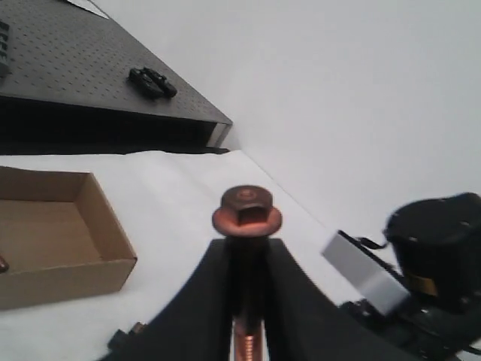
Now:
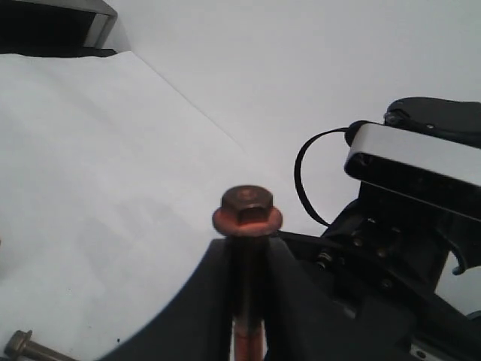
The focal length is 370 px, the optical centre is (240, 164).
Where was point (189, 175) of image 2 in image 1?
hidden
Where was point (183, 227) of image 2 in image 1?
hidden
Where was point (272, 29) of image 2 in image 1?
[354, 130]
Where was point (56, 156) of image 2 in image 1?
[177, 219]
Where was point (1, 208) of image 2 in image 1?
[139, 246]
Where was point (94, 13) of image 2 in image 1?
[215, 123]
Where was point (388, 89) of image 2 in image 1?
[469, 180]
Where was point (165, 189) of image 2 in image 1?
hidden
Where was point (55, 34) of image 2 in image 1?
[187, 138]
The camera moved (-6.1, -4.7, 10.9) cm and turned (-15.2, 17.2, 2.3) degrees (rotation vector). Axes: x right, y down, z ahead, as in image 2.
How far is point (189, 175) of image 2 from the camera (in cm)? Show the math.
Same point in image 1: hidden, so can't triangulate
Depth by eye ≈ 55.3 cm
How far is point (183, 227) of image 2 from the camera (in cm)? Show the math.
Same point in image 1: hidden, so can't triangulate
Depth by eye ≈ 45.3 cm
